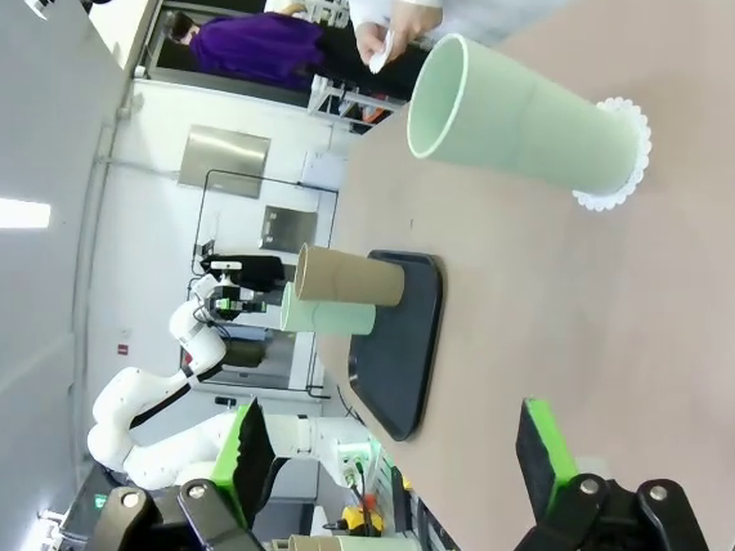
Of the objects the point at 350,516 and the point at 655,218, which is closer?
the point at 655,218

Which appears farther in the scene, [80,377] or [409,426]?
[80,377]

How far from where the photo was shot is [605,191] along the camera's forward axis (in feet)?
1.053

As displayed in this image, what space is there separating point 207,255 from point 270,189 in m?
0.909

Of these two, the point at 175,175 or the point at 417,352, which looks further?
the point at 175,175

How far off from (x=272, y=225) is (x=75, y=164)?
1954mm

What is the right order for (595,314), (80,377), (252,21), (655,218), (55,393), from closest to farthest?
(655,218) < (595,314) < (252,21) < (55,393) < (80,377)

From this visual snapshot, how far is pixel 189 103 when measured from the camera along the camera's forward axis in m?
4.251

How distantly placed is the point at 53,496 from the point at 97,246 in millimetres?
2366

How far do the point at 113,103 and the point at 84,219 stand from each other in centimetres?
115.2

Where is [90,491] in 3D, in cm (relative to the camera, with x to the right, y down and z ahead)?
(-269.0, 205.1, 361.7)

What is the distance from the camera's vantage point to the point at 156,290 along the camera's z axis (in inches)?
163.53

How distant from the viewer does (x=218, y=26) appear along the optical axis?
2123mm

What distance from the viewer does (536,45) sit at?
17.65 inches

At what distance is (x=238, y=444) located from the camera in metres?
0.116

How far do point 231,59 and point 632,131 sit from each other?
2434 millimetres

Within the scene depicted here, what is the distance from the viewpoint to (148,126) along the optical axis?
162.94 inches

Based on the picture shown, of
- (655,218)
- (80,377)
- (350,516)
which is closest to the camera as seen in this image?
(655,218)

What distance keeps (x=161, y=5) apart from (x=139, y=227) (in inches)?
89.95

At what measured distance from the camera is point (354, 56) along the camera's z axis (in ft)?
7.552

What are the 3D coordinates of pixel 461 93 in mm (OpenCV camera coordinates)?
(53, -104, 250)

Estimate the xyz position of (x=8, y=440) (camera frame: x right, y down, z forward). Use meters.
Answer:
(-2.472, 1.108, 2.376)

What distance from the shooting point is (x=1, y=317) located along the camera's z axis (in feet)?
7.663
